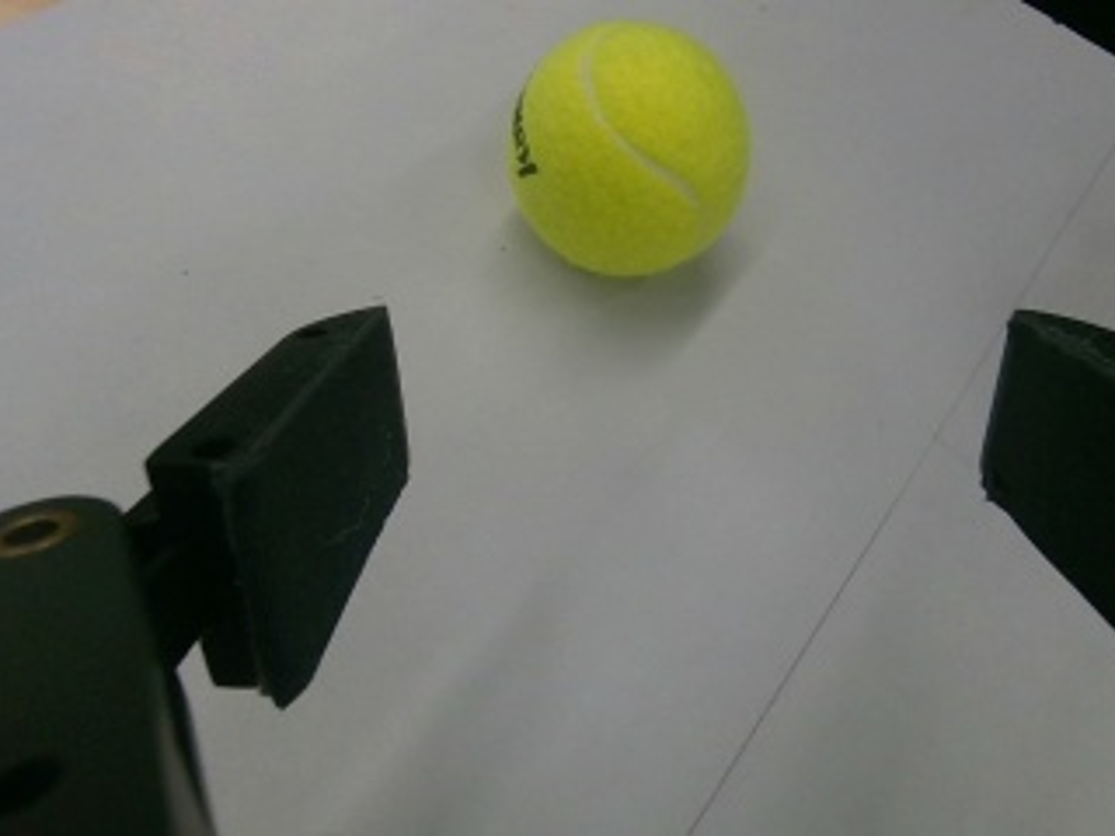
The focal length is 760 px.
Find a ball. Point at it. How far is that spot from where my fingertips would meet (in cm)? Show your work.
Where the fingertips would meet: pixel (681, 385), depth ≈ 10.8 cm
Ball: pixel (632, 148), depth ≈ 18.1 cm
Ahead = object depth - fingertip depth = 18.1 - 10.8 = 7.3 cm
Right of the fingertips ≈ -0.8 cm
Down from the fingertips ≈ -6.0 cm
Distance = √(ahead² + right² + down²) = √(7.3² + (-0.8)² + (-6.0)²) = 9.5 cm
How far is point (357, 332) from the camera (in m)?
0.092
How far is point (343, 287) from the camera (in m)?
0.210
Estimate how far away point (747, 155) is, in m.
0.202
